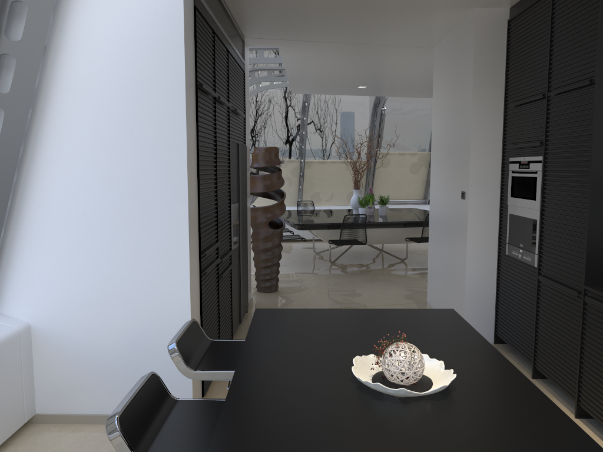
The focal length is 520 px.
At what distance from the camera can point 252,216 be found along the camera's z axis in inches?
255

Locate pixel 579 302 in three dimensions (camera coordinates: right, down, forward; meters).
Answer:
(1.73, 0.48, 3.26)

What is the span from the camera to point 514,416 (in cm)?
151

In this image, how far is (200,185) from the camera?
338 cm

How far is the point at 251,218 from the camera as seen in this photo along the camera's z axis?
6.50 m

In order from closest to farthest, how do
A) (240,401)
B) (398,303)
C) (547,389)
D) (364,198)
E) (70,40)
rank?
(240,401) → (70,40) → (547,389) → (398,303) → (364,198)

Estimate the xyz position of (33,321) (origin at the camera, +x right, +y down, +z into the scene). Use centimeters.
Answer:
(-163, 58, 316)

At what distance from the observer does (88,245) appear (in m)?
3.10

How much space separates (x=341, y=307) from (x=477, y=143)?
2.40 meters

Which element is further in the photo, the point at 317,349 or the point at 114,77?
the point at 114,77

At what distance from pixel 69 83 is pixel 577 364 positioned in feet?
11.5

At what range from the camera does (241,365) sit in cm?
189

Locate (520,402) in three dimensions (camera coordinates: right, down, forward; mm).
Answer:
(667, 540, 1593)

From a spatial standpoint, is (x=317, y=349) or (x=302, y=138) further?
(x=302, y=138)

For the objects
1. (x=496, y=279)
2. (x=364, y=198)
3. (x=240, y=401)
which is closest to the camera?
(x=240, y=401)

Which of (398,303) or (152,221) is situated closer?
(152,221)

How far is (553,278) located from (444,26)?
105 inches

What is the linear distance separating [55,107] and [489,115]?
11.1 feet

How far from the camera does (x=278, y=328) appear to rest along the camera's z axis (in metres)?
2.33

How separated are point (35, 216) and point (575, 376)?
11.4 ft

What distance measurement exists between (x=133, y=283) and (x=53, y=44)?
1.45 meters

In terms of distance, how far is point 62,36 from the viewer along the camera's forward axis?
2.97 meters

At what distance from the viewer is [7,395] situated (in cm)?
292
